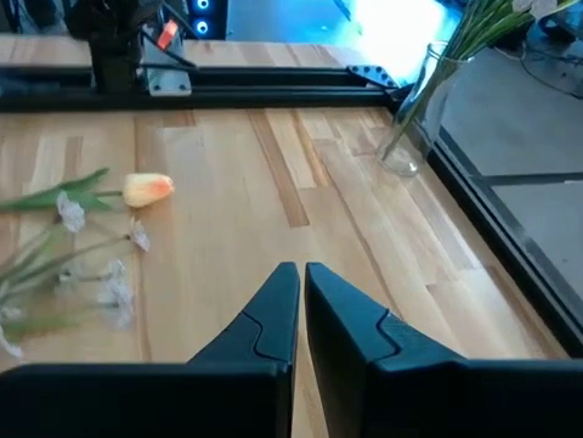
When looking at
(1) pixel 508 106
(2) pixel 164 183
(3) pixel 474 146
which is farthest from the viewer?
(1) pixel 508 106

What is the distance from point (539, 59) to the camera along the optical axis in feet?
9.91

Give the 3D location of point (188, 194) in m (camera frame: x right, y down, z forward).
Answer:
(-0.105, -0.025, 0.398)

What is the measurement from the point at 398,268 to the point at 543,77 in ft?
10.22

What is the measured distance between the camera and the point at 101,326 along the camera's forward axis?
0.29 metres

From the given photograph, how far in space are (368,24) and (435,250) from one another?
2.94 metres

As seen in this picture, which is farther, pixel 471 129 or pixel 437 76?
pixel 471 129

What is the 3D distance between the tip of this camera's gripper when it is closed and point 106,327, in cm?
24.3

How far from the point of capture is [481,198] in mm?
449

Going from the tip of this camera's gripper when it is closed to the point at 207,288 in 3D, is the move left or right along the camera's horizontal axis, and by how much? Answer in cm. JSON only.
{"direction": "left", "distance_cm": 7.6}

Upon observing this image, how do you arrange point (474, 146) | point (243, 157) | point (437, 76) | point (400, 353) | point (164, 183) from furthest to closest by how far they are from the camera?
point (474, 146) → point (243, 157) → point (437, 76) → point (164, 183) → point (400, 353)

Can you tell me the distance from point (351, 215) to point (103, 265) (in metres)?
0.24

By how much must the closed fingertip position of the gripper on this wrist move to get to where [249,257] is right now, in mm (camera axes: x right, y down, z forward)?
(-43, 17, 251)

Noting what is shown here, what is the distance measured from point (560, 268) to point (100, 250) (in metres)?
1.81

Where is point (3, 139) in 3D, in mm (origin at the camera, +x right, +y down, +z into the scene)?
(-307, -85, 400)

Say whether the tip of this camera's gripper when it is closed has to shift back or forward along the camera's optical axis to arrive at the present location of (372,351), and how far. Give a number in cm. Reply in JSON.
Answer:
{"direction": "back", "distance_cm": 4.7}

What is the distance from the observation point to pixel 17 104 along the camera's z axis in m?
0.42

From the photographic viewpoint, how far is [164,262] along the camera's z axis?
34.0cm

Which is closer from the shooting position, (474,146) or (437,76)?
(437,76)

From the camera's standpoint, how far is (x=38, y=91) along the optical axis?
42.4cm

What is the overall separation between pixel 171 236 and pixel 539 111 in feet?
9.14

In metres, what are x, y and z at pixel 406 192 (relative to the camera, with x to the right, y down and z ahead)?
(0.131, -0.030, 0.460)

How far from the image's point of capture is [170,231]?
36.2 centimetres

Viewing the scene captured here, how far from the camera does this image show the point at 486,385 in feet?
0.12

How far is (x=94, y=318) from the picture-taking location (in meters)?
0.29

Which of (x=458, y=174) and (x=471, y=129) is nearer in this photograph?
(x=458, y=174)

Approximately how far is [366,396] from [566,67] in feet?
12.09
